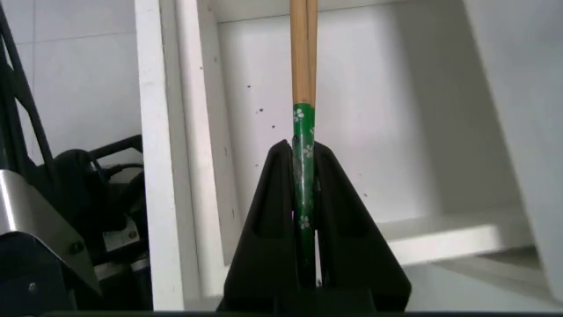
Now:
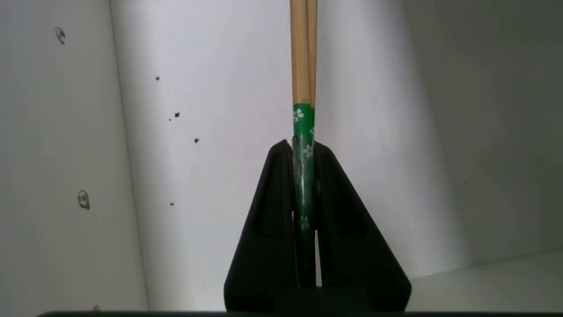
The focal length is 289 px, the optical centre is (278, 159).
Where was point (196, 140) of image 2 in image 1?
[273, 126]
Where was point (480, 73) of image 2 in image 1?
[451, 92]
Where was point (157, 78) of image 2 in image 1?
[248, 86]
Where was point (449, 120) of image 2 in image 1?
[431, 120]
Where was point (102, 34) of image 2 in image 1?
[219, 58]
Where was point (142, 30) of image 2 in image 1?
[239, 55]
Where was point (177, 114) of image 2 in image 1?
[261, 110]
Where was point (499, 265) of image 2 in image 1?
[457, 208]
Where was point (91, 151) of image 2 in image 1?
[224, 126]
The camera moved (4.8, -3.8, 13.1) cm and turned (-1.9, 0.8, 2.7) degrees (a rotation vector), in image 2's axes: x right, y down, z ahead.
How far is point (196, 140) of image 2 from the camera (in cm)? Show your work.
In image 1: (273, 126)
Lens distortion: small
With the camera's turn undone = (273, 126) rotated by (1.9, -0.8, -2.7) degrees = (267, 117)
Disparity in x = 267 - 196 = 71 px
Pixels from centre = 267 - 278 = -11 px
Depth = (focal length * move right - pixels from centre * move ahead) / disparity = (289 * 4.8 - (-11) * 13.1) / 71 = (1387.2 - (-144.1)) / 71 = 1531.3 / 71 = 21.6 cm
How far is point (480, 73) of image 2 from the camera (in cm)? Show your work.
In image 1: (451, 92)
Lens distortion: small
With the camera's turn undone = (451, 92) rotated by (1.9, -0.8, -2.7) degrees = (443, 74)
Disparity in x = 443 - 480 = -37 px
Pixels from centre = 443 - 278 = 165 px
Depth = (focal length * move right - pixels from centre * move ahead) / disparity = (289 * 4.8 - 165 * 13.1) / (-37) = (1387.2 - 2161.5) / (-37) = -774.3 / (-37) = 20.9 cm
